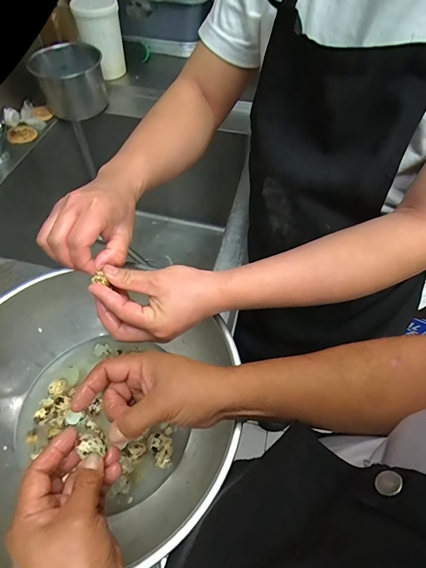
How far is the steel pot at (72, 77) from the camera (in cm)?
86.7
